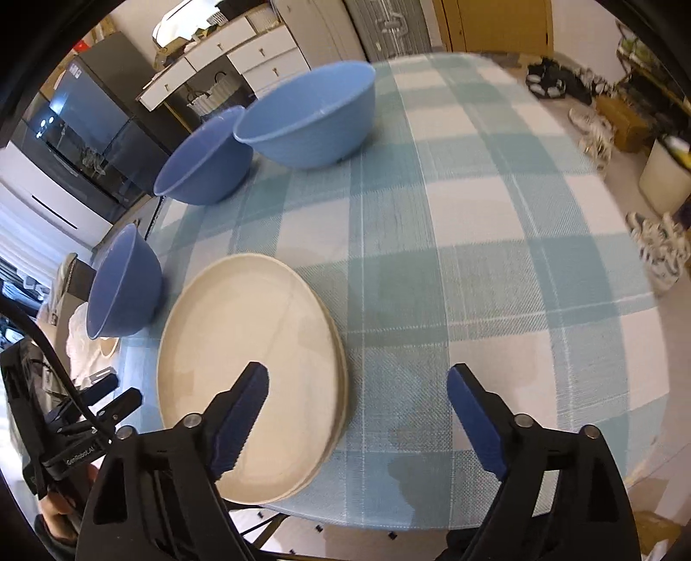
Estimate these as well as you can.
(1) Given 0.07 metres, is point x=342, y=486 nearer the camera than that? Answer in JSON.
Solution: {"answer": false}
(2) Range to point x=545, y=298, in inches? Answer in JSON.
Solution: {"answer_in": 6.7}
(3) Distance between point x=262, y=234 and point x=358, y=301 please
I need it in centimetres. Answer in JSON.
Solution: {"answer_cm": 14.9}
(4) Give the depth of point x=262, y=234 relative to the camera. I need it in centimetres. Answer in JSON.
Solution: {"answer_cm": 28.4}
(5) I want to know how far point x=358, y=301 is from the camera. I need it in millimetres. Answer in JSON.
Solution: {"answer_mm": 218}
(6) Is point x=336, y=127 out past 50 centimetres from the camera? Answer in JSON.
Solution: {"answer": false}
